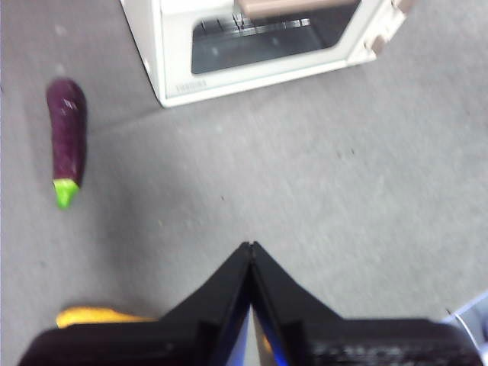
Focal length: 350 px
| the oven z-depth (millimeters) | 474 |
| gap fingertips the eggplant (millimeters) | 386 |
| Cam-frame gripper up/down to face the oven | up |
